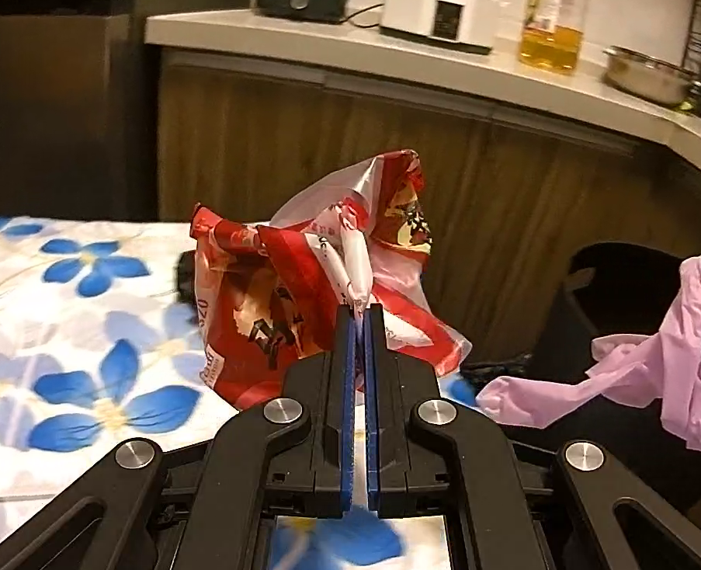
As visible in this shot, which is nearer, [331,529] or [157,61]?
[331,529]

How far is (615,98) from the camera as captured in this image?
2.448 feet

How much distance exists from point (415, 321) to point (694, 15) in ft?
4.96

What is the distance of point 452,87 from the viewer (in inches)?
27.94

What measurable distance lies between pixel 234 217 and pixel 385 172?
0.81 m

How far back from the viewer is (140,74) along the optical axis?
0.74 metres

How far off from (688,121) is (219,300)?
1.06 meters

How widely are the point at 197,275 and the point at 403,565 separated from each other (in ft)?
0.55

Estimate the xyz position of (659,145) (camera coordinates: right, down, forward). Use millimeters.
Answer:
(574, -235, 713)

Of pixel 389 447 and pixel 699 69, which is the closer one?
pixel 389 447

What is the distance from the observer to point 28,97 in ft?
2.23

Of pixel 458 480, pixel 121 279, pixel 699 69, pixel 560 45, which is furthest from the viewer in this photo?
pixel 699 69

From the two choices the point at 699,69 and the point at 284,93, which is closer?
the point at 284,93

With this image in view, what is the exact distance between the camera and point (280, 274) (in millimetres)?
132

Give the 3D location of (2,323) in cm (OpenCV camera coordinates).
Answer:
(-23.9, 3.8, 26.3)

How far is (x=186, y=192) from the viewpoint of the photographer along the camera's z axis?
0.90 m

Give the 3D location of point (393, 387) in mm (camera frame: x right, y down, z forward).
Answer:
(9, 21, 95)

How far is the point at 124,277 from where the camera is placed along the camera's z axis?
1.143ft

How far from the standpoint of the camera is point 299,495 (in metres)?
0.07

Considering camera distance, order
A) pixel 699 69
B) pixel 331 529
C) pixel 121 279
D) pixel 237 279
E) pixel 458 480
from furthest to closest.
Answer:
pixel 699 69 > pixel 121 279 > pixel 331 529 > pixel 237 279 > pixel 458 480

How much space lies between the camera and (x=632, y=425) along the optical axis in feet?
0.79

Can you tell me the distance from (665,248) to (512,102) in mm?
382

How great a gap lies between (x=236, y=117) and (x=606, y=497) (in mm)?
845
